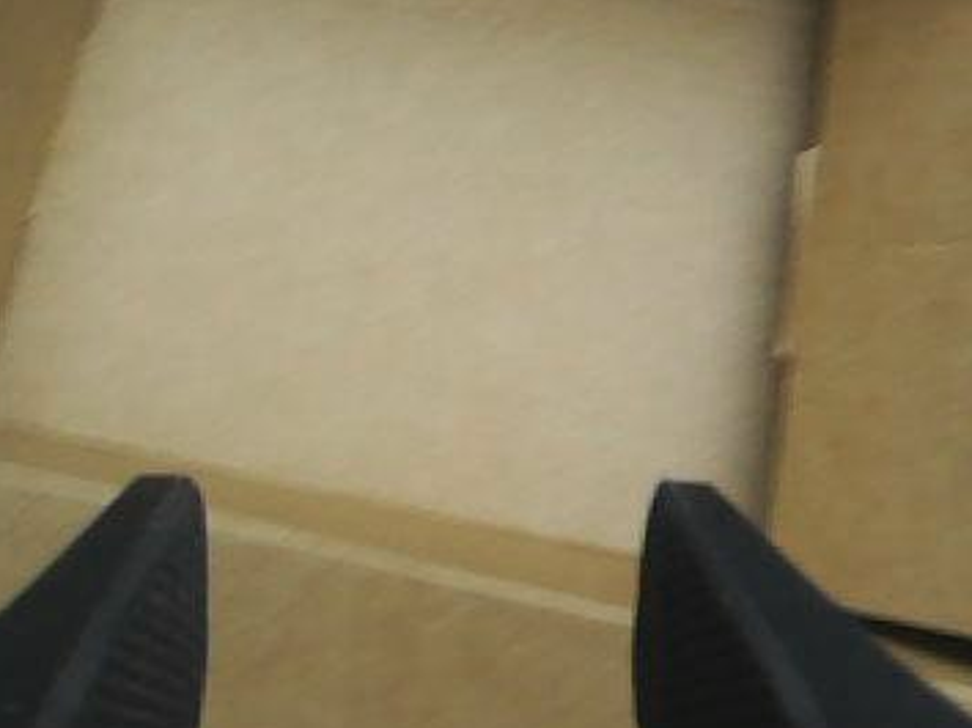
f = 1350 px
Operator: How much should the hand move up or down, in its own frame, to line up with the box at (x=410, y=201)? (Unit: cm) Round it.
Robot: 6 down
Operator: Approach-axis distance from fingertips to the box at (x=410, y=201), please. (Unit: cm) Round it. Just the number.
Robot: 26
